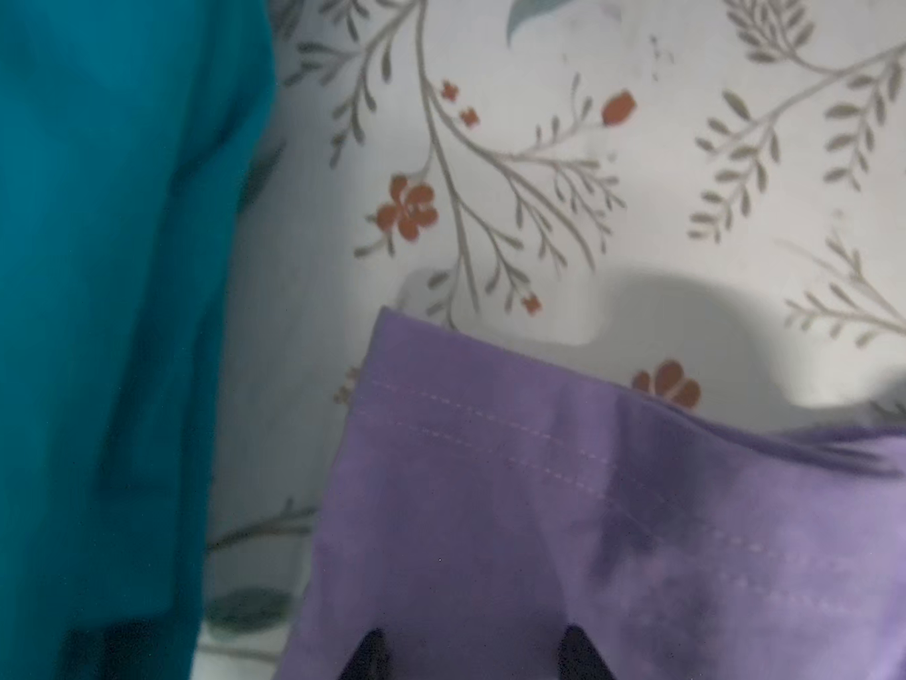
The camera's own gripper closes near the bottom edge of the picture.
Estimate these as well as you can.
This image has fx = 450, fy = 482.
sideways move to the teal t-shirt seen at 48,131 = Left: 2 inches.
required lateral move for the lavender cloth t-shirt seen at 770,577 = Right.
